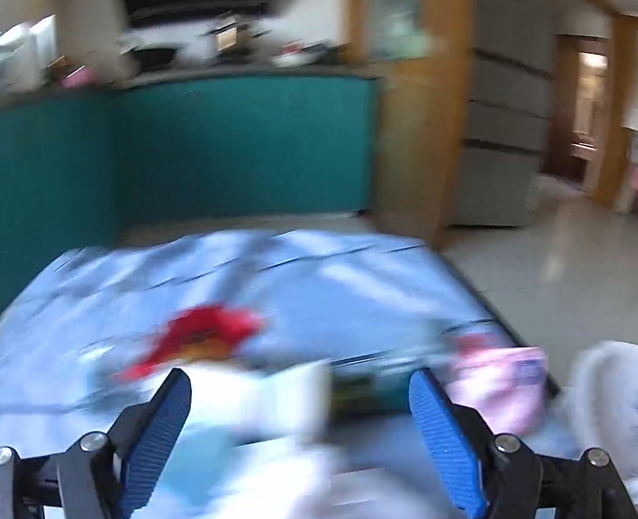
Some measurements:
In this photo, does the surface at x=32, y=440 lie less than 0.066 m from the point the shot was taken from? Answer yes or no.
no
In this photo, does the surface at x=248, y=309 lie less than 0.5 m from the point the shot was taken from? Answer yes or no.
yes
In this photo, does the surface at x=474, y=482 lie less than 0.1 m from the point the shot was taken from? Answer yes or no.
yes
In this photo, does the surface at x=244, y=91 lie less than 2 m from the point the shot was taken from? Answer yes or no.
yes
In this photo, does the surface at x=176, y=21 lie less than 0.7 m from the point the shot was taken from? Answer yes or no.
no
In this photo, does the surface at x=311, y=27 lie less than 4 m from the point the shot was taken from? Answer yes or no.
yes
